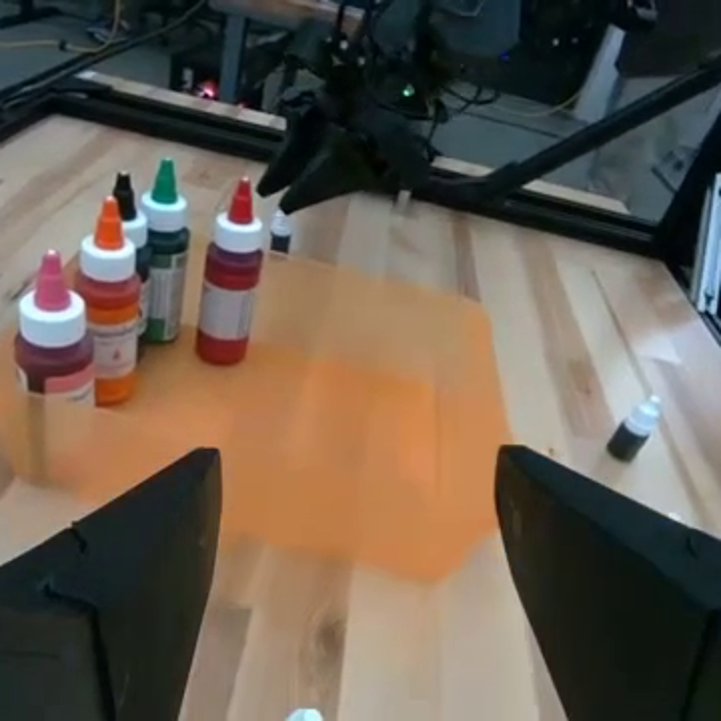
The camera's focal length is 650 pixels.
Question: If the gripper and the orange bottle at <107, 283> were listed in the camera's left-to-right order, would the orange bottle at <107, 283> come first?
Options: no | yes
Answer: yes

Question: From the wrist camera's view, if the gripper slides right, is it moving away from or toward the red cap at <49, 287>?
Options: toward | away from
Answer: away from

